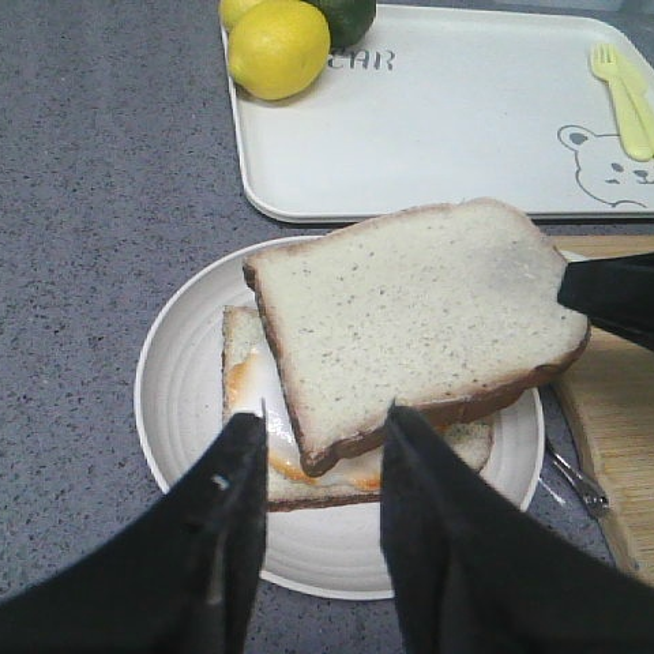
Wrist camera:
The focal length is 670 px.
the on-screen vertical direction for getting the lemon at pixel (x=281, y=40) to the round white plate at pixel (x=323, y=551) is down
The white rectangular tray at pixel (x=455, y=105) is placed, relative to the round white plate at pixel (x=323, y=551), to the right in this shot.
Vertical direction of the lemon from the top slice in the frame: up
